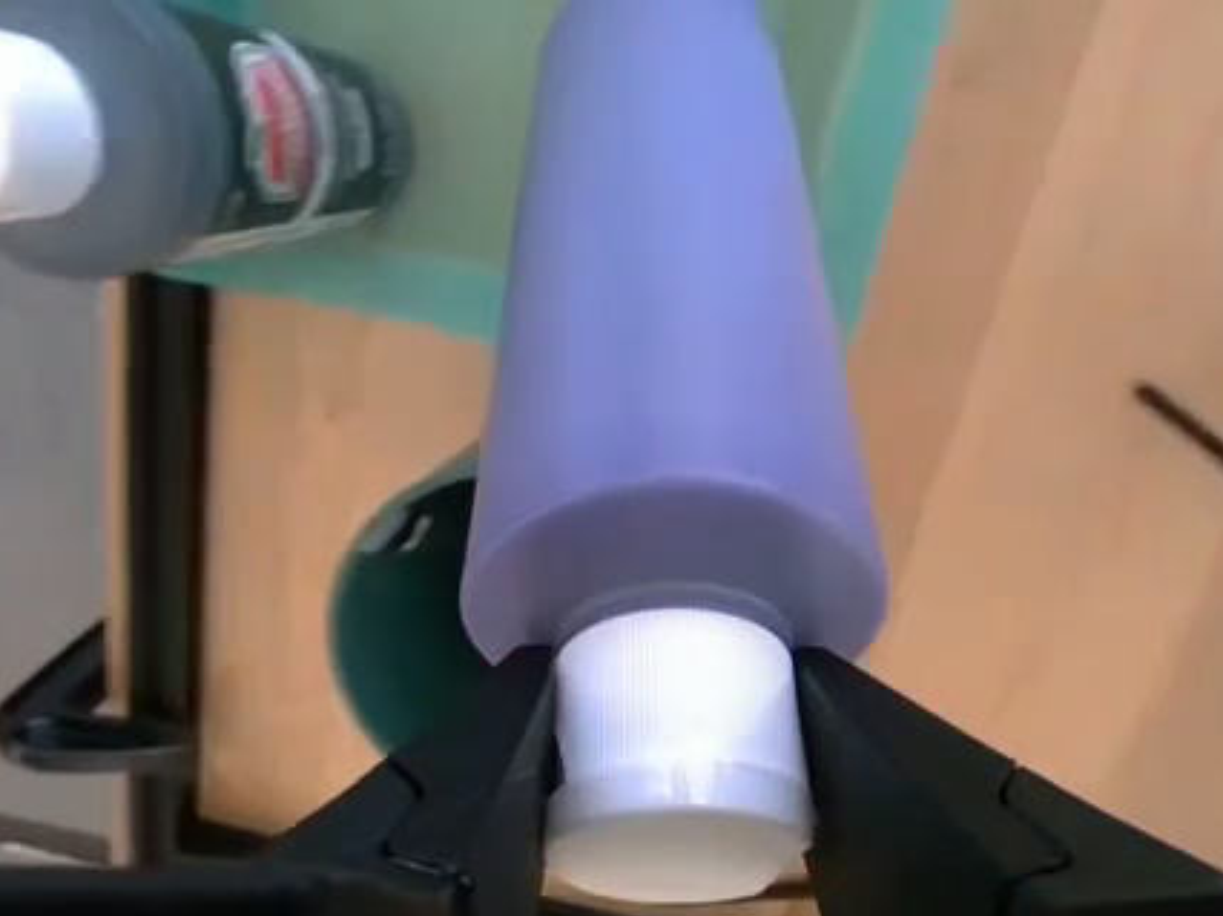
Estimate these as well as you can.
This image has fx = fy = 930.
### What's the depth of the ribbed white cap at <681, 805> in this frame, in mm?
83 mm, roughly.

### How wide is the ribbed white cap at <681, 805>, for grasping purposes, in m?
Probably around 0.023 m.

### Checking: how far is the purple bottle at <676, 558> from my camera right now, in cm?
Close to 10.0 cm.

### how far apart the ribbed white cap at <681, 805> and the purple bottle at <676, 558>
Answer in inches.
I'd say 1.1 in.

